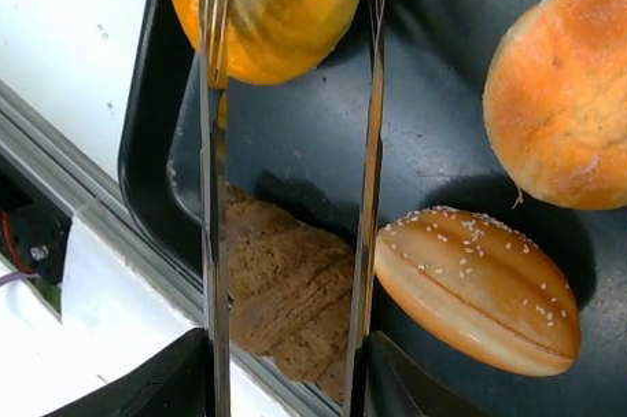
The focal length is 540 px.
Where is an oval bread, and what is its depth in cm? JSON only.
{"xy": [469, 279], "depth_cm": 18.1}
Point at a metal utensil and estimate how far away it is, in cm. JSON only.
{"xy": [357, 357], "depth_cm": 13.9}
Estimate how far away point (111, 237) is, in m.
0.360
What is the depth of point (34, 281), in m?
0.464
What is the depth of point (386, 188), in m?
0.233
